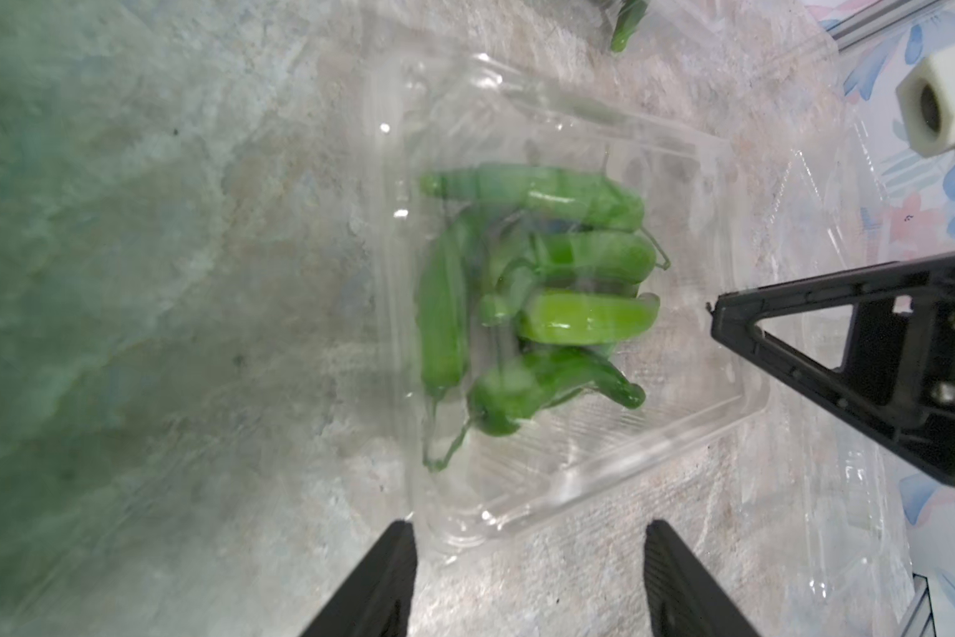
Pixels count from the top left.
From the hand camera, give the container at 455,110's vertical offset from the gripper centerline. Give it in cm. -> Looks like 7.3 centimeters up.
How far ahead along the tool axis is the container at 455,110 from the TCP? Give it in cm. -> 14.4 centimeters or so.
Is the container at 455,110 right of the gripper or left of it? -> From what I can see, left.
